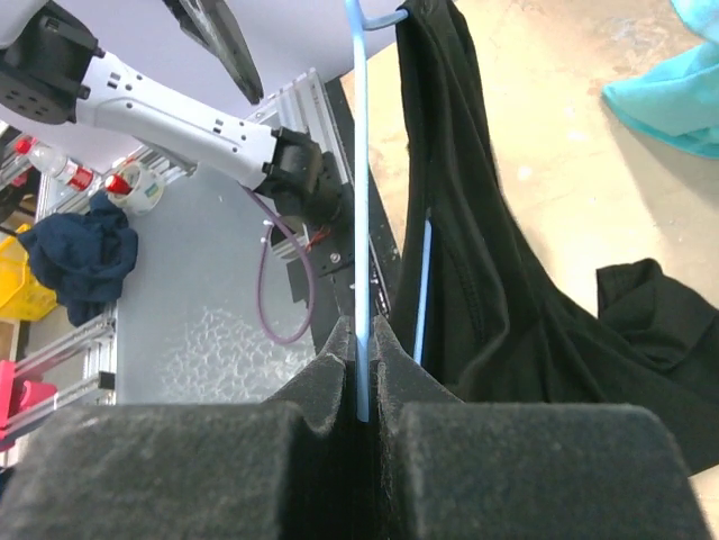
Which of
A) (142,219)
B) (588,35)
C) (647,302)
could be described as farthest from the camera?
(142,219)

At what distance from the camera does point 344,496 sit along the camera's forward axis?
0.220 ft

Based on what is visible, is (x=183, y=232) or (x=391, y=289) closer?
(x=391, y=289)

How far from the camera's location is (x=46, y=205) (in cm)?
114.4

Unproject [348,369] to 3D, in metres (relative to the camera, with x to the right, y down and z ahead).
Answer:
(-0.004, 0.021, 0.097)

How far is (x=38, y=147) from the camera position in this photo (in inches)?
38.94

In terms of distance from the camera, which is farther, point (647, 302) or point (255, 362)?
point (255, 362)

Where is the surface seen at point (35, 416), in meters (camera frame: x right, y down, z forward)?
(-0.596, 0.253, 0.783)

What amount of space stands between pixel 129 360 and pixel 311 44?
2.012 ft

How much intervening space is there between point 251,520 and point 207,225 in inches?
31.08

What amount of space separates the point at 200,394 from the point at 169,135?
1.214 ft

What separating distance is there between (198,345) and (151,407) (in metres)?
0.695

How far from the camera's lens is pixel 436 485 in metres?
0.031

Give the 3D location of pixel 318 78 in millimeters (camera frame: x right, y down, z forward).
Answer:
(-85, -346, 769)

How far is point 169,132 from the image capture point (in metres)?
0.460

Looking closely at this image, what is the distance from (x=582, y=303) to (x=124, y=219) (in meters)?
0.820

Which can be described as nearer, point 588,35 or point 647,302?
point 647,302

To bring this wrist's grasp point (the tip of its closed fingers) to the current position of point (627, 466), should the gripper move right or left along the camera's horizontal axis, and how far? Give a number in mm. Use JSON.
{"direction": "right", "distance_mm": 20}

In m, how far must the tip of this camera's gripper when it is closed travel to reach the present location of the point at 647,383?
0.349

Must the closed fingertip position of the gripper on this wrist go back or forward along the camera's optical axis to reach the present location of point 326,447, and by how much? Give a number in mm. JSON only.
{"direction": "back", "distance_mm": 104}

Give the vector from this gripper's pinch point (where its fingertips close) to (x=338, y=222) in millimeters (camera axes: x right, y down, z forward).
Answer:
(-39, -91, 473)

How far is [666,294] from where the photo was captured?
1.308 feet

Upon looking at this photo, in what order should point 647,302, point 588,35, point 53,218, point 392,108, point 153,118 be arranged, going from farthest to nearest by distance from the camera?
point 53,218, point 392,108, point 588,35, point 153,118, point 647,302

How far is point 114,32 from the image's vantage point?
63.0 cm

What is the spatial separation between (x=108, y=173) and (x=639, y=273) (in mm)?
1132

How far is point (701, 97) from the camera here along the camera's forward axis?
1.132ft

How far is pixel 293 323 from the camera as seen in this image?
0.607m
